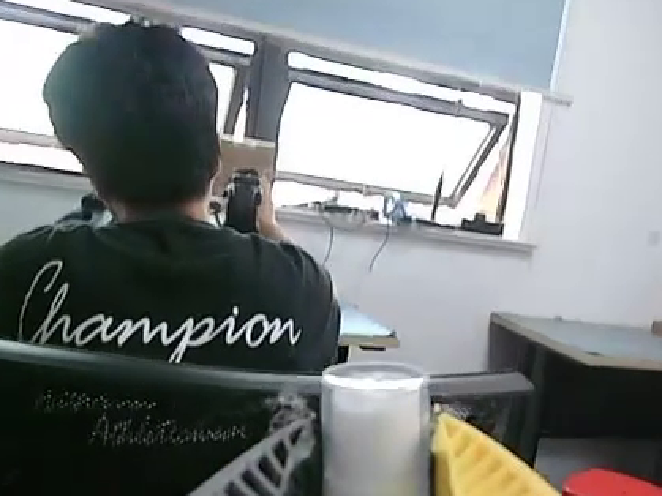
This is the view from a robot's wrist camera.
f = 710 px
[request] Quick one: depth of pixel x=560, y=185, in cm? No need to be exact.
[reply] 210 cm
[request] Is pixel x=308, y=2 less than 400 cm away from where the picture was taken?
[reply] yes
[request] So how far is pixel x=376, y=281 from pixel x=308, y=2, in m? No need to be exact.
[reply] 0.76 m
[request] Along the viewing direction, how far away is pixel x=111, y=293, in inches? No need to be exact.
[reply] 29 in
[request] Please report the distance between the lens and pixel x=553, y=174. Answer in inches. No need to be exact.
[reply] 82 in
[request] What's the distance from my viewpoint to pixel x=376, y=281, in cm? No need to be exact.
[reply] 202 cm
